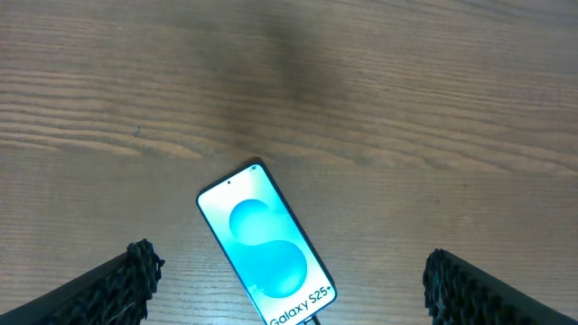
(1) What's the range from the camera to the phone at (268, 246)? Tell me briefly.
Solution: The estimated depth of the phone at (268, 246) from the camera is 28.5 centimetres.
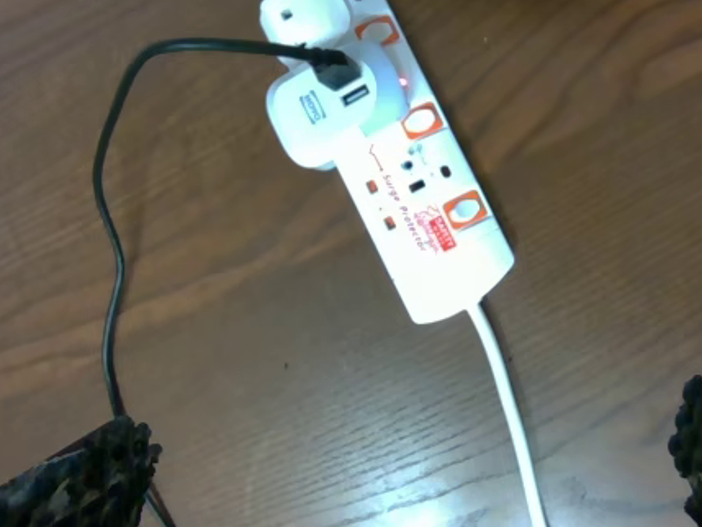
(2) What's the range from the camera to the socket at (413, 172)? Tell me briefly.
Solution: The estimated depth of the socket at (413, 172) from the camera is 28.6 centimetres.
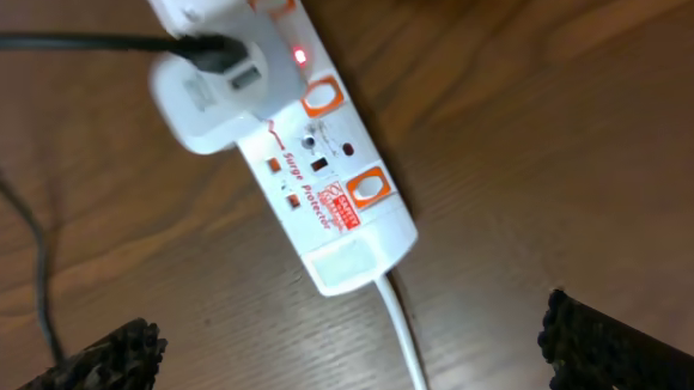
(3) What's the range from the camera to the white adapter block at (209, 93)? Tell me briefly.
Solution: The estimated depth of the white adapter block at (209, 93) from the camera is 17.2 centimetres.
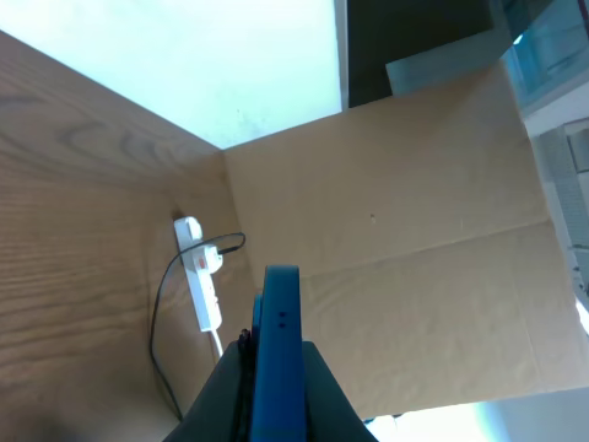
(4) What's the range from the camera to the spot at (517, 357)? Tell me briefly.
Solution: The estimated depth of the spot at (517, 357) from the camera is 98.4 centimetres.
